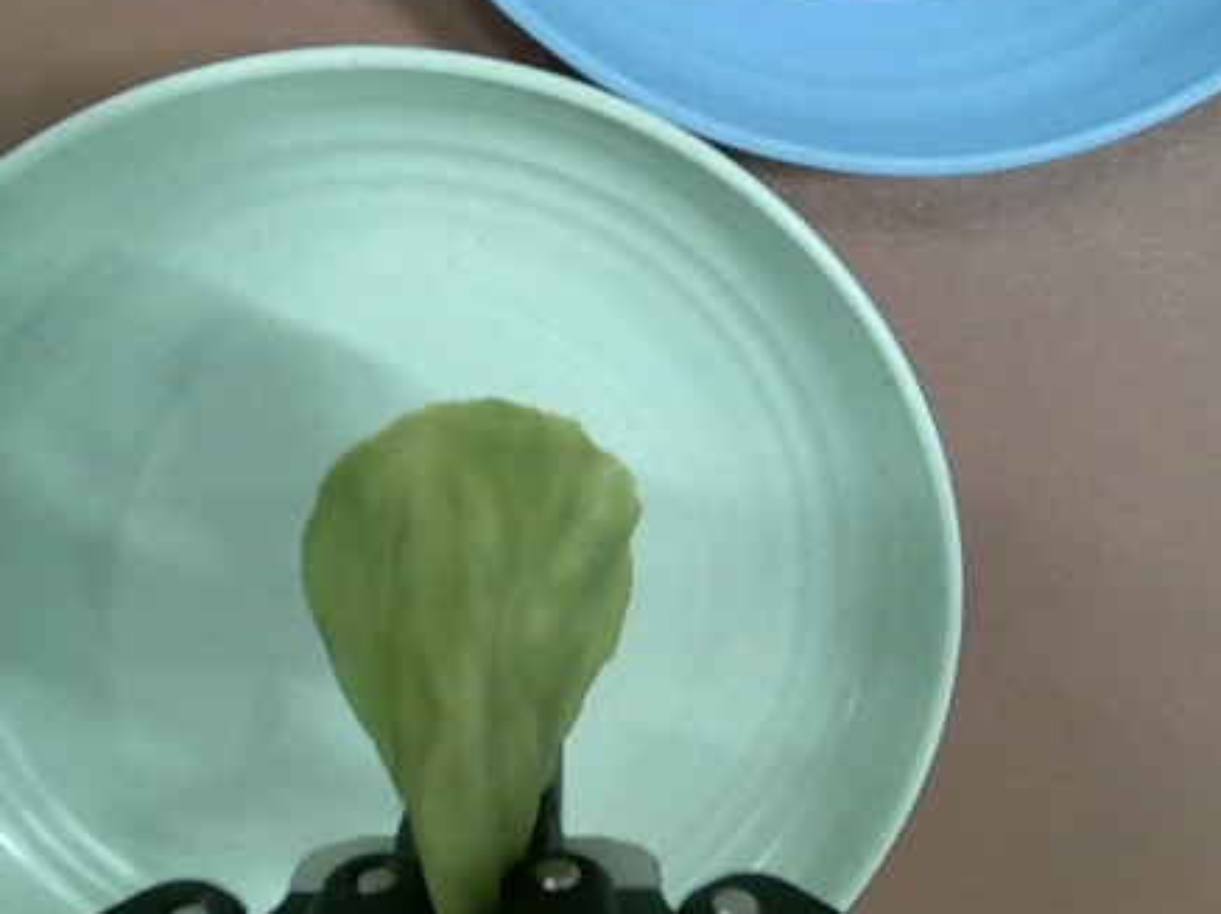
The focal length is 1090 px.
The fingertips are 5.1 centimeters off the table.
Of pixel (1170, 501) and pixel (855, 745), pixel (855, 745) is higher.
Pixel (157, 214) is 1.5 centimeters above the table.
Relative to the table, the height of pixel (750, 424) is 1.8 centimeters.
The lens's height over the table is 19.7 centimeters.
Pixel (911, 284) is 0.0 centimeters above the table.
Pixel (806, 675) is 1.8 centimeters above the table.
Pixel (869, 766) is 2.7 centimeters above the table.
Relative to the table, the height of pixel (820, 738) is 2.1 centimeters.
